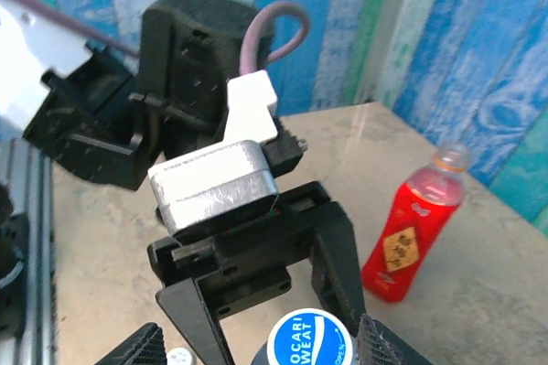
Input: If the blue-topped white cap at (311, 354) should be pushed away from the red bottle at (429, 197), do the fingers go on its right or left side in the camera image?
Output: Right
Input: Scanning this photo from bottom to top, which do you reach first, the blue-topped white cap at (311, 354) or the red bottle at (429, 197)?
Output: The blue-topped white cap
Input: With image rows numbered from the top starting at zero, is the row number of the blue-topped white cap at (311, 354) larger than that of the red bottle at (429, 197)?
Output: Yes
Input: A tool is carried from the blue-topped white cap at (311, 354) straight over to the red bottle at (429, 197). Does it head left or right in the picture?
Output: Right
